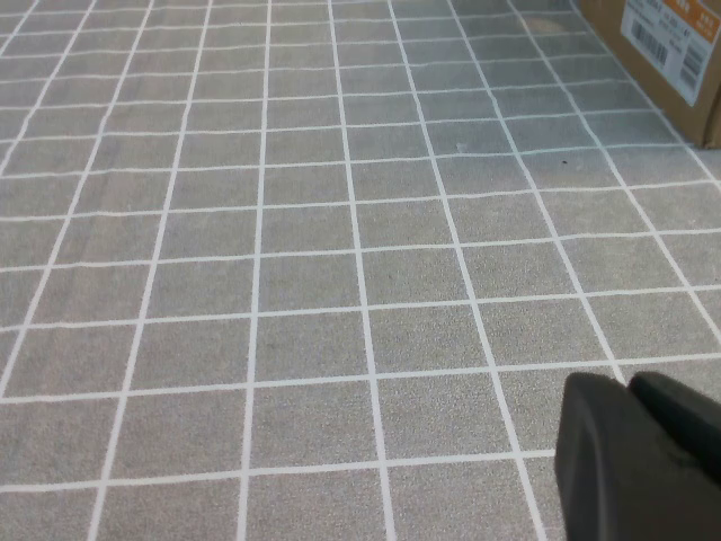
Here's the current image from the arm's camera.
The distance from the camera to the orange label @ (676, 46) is 16 inches.
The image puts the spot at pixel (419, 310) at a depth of 12 inches.
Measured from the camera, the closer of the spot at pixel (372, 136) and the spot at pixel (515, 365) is the spot at pixel (515, 365).
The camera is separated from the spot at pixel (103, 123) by 17 inches.
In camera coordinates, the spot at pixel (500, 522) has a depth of 9 inches.
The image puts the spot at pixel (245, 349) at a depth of 11 inches.
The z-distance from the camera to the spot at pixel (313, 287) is 12 inches.
